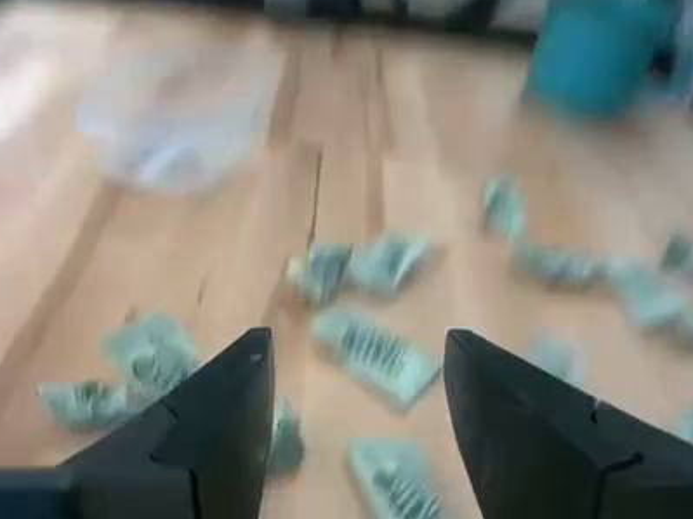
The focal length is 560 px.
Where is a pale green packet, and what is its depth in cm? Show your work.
Position in the image: (388, 460)
Edge pixels: (372, 513), (432, 490)
Size in the image = √((432 − 372)² + (513 − 490)²) = 64 px
True size ≈ 2.4 cm
Distance = focal length × true size / size in the image = 560 × 2.4 / 64 = 21.0 cm
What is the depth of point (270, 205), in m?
0.33
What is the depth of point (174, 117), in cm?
40.1
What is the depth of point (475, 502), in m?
0.21
